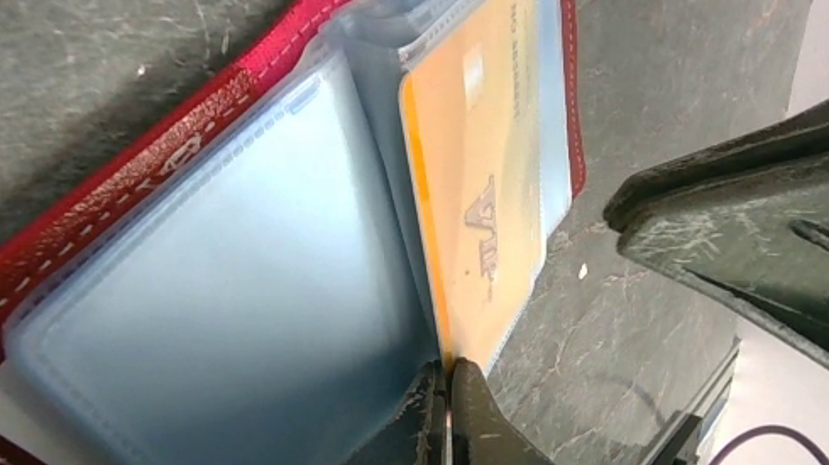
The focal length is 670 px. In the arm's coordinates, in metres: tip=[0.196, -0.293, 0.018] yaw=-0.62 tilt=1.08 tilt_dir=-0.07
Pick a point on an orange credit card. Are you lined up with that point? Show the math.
Orange credit card: pixel (471, 124)
Going straight down, the gripper lands at: (401, 369)
Offset right in the image ~ 0.002 m
Offset up in the image ~ 0.058 m
Image right, in the arm's axes = (cos(yaw), sin(yaw)) = (cos(-0.62), sin(-0.62)) = (0.814, -0.581)
Image up, in the arm's axes = (-sin(yaw), cos(yaw)) = (0.581, 0.814)
Move = offset right * image right + offset up * image up = 0.002 * (0.814, -0.581) + 0.058 * (0.581, 0.814) = (0.035, 0.046) m
Goal = tip + move = (0.196, -0.293) + (0.035, 0.046) = (0.231, -0.247) m
Distance to move = sqrt(0.035**2 + 0.046**2) = 0.058 m
Lined up (within 0.02 m)? 0.058 >= 0.02, so no
